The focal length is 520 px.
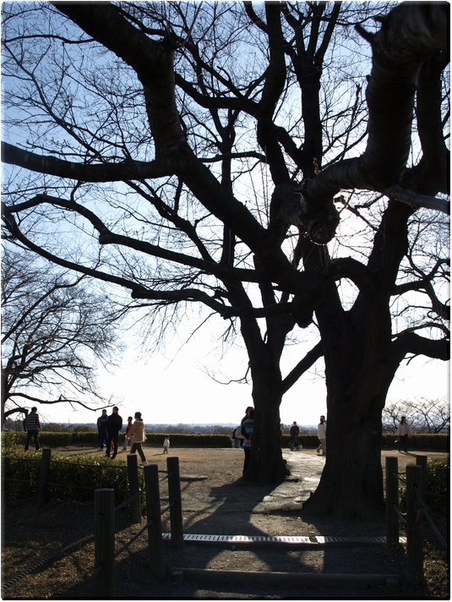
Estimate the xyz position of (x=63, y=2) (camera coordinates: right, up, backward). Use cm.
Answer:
(-118, 217, -377)

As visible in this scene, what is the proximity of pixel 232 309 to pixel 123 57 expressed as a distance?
452cm

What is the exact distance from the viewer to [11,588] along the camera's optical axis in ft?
16.8

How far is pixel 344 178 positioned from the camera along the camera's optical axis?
152 inches

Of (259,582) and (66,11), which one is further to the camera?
(259,582)

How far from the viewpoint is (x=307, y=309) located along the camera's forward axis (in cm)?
797

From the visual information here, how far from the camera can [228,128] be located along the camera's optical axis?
11531 millimetres

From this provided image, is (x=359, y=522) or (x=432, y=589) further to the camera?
(x=359, y=522)

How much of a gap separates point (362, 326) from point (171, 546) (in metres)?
4.52

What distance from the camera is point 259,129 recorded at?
7480 mm

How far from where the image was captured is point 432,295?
9203 mm

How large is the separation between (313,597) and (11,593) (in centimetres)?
295

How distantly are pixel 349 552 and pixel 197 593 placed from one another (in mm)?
2121

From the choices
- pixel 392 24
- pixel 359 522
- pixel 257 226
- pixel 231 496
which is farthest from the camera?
pixel 231 496

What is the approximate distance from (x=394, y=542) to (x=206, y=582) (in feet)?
7.82

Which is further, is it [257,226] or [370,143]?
[257,226]

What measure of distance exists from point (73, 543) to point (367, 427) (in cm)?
467

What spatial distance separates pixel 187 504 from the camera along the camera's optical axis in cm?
934

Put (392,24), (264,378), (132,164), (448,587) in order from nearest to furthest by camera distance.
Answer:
(392,24) < (132,164) < (448,587) < (264,378)

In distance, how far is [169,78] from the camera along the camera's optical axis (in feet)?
13.8

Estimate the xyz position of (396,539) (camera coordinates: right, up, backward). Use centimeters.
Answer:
(207, -289, -628)

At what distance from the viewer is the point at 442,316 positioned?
828 centimetres

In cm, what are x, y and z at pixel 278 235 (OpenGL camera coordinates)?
(62, 78, -614)
